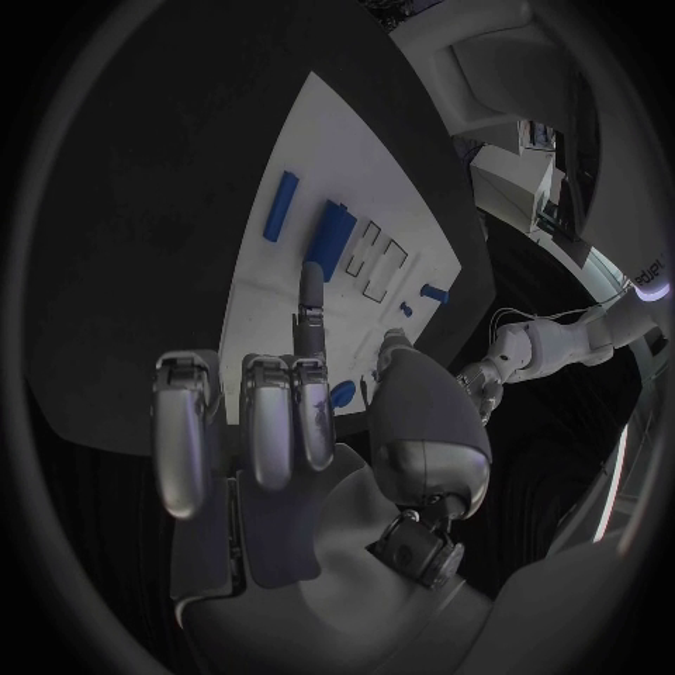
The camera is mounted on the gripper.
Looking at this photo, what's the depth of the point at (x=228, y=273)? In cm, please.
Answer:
16.8 cm
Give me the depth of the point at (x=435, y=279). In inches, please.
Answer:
12.6 in
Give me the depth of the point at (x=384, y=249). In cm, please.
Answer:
21.8 cm
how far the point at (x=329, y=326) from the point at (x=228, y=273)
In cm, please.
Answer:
14.2 cm
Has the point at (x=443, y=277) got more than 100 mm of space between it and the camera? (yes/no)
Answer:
Yes
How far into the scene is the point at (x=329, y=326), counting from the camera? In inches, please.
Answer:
10.3 in
